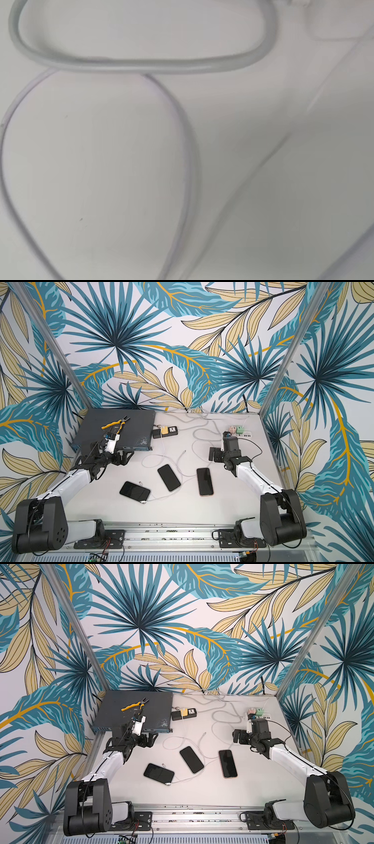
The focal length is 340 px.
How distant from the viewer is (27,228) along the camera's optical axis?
210 millimetres

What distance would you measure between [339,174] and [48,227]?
18.2 cm

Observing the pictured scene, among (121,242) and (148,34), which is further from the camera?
(148,34)

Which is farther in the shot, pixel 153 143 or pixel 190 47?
pixel 190 47

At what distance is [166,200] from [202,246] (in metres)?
0.03

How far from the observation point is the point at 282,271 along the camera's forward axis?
0.19 metres

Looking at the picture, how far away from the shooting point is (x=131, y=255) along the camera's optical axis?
0.20 metres

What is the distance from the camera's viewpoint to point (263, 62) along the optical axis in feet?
0.76

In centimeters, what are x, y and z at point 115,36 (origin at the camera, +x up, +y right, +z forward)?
(7.2, -5.4, 25.2)

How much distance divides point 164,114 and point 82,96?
0.06m

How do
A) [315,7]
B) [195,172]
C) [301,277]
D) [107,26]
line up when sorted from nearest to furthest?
[301,277]
[195,172]
[315,7]
[107,26]

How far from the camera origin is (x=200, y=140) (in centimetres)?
21.9

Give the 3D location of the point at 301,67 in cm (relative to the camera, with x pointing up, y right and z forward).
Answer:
(4.3, 7.3, 22.8)

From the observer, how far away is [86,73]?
0.24 meters

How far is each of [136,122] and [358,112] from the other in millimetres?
140

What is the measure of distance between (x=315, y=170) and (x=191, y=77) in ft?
0.32

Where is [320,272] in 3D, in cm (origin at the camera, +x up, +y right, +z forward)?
(-6.9, 7.3, 18.7)

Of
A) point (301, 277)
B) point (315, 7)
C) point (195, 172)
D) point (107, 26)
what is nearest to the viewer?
point (301, 277)

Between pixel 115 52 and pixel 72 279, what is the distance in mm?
149

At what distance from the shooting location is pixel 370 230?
19.1 centimetres

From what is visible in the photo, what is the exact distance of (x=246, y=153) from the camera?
21.3cm

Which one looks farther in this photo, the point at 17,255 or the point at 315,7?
the point at 315,7

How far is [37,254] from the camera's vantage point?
20.2 cm
